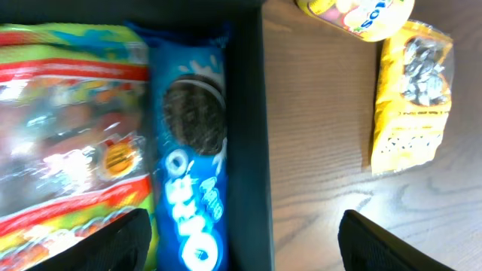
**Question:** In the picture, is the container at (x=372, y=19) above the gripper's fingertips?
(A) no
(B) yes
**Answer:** (B) yes

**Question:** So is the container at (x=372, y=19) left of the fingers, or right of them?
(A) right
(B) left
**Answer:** (A) right

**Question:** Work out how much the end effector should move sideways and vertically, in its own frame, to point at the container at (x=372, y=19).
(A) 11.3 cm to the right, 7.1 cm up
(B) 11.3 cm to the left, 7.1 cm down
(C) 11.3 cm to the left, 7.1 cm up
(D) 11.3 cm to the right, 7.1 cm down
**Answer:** (A) 11.3 cm to the right, 7.1 cm up

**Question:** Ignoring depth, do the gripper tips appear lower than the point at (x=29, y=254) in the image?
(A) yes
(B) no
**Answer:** (B) no

